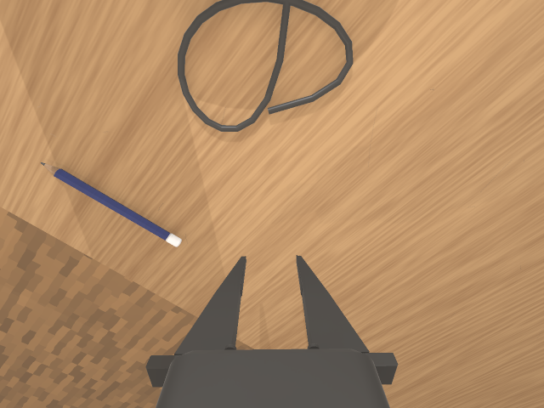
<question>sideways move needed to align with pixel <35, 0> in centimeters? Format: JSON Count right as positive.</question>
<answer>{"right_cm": -13.3}</answer>
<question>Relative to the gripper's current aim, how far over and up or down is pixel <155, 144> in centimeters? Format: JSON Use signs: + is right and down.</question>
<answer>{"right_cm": -8.2, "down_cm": -7.4}</answer>
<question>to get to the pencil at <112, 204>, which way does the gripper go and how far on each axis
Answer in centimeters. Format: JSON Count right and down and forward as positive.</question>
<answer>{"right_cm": -12.1, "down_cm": -2.9, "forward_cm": 2.9}</answer>
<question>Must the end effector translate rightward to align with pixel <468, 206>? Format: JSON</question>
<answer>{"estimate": true}</answer>
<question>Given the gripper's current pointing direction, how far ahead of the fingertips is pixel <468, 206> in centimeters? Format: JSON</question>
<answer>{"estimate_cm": 3.5}</answer>
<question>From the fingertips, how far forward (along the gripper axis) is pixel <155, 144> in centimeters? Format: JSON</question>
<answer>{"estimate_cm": 3.4}</answer>
